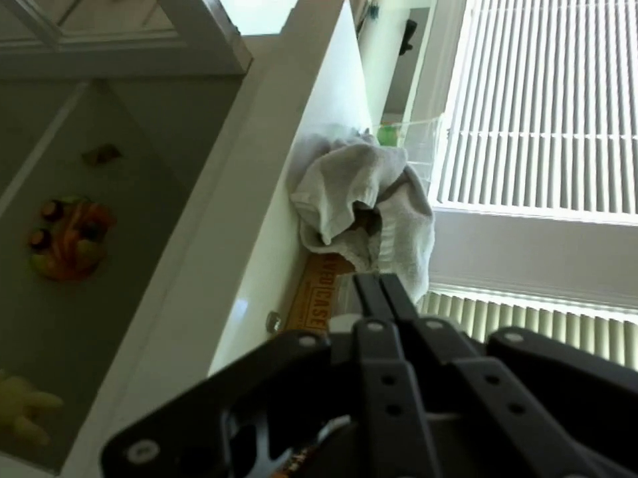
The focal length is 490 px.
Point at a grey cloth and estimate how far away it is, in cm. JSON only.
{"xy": [360, 178], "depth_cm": 47.4}
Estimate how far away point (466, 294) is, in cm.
82.0
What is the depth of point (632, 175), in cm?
84.9
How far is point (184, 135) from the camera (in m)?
0.806
